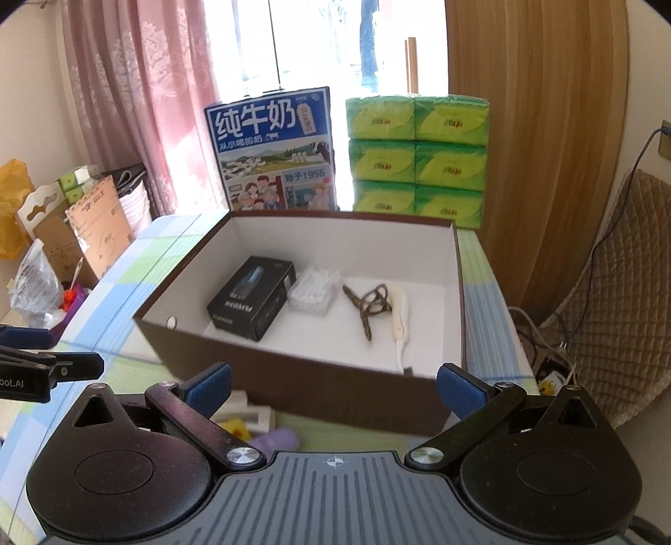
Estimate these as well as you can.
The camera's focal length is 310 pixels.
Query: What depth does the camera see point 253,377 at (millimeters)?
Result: 295 millimeters
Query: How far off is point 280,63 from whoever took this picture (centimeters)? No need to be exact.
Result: 132 centimeters
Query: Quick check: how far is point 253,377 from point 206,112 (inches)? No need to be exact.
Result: 18 inches
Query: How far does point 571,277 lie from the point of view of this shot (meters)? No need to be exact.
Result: 0.78 meters
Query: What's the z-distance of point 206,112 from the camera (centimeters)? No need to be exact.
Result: 47 centimeters
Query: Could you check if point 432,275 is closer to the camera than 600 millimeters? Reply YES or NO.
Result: YES
